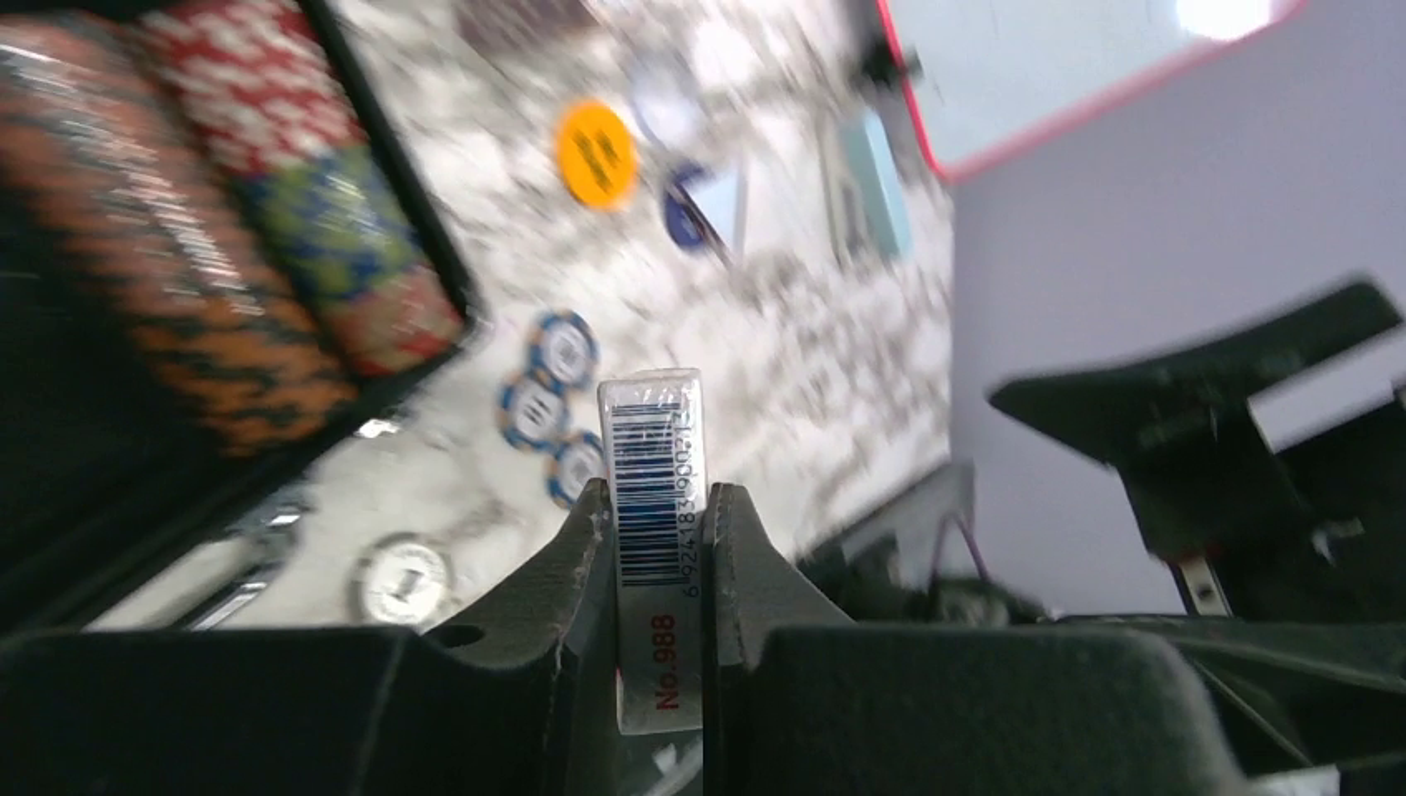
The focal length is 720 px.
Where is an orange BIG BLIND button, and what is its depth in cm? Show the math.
Position in the image: (597, 161)
Endpoints: (583, 104), (609, 208)
Size in the image = √((609 - 583)² + (208 - 104)²) = 107 px
Actual size ≈ 4.9 cm
Distance = focal length · actual size / size in the image = 720 · 4.9 / 107 = 33.0 cm
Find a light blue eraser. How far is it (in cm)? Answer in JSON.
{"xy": [861, 128], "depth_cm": 54.8}
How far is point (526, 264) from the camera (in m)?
0.32
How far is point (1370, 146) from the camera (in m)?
0.57
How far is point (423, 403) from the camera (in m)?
0.29
